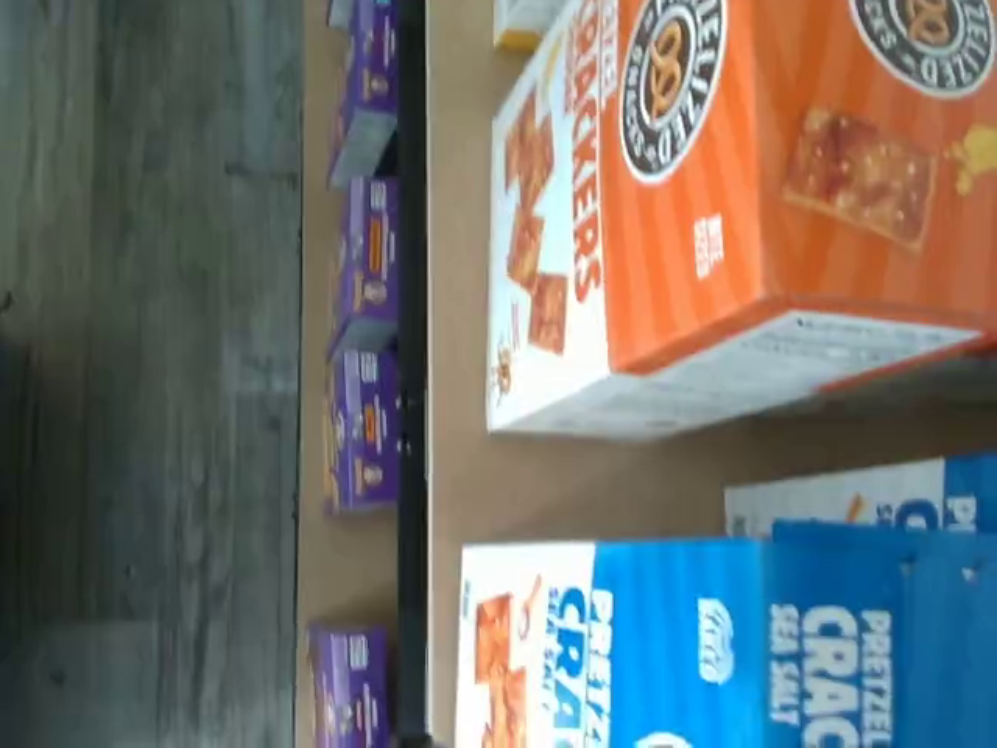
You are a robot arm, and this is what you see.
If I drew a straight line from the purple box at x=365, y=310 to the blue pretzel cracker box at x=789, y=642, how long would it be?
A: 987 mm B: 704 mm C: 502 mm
B
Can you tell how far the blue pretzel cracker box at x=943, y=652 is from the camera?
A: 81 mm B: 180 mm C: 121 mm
B
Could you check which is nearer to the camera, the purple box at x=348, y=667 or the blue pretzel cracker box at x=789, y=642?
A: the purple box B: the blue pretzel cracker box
B
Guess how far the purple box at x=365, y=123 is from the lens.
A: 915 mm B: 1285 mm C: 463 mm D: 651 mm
A
